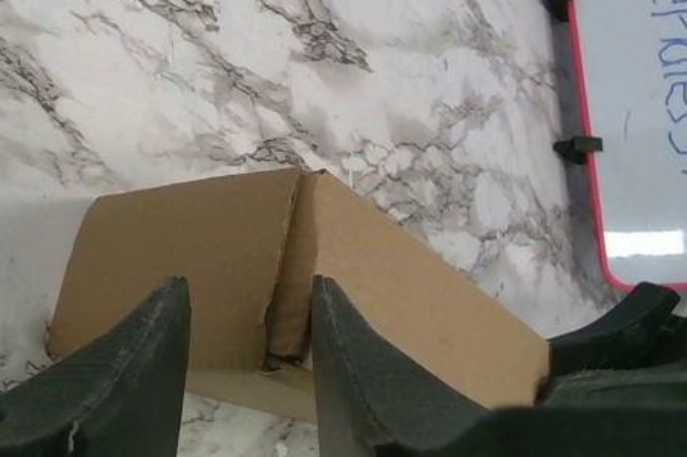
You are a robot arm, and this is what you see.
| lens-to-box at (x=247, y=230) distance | 0.168m |
